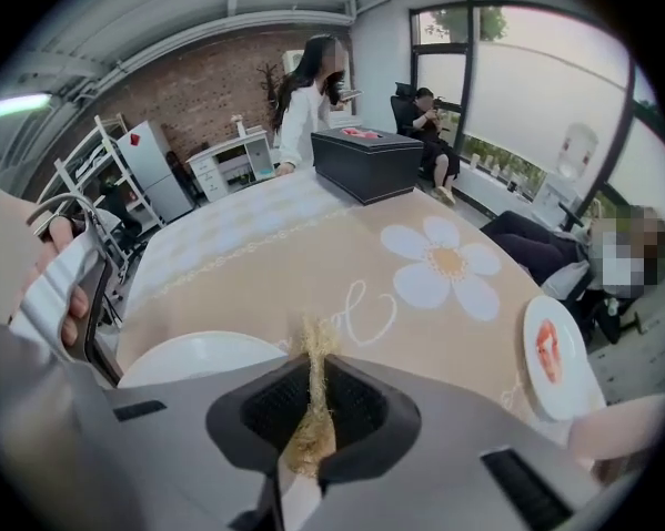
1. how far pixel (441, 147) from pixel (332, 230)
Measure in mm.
1985 mm
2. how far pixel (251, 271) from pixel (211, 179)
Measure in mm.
2747 mm
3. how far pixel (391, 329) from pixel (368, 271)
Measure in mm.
70 mm
